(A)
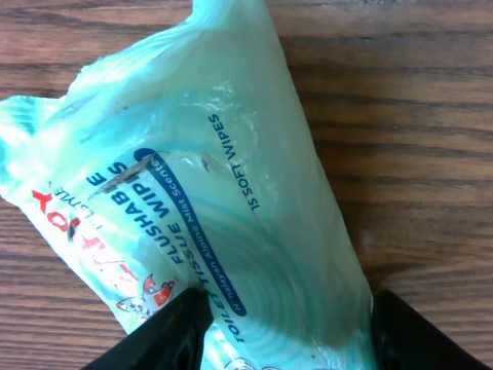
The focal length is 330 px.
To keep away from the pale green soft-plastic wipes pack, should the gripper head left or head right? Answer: Right.
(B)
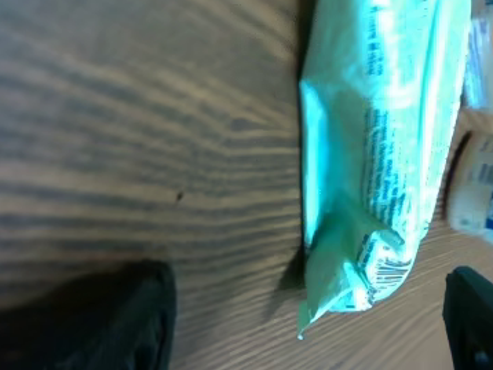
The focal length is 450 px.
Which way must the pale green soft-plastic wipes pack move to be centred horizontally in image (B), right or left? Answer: Left.
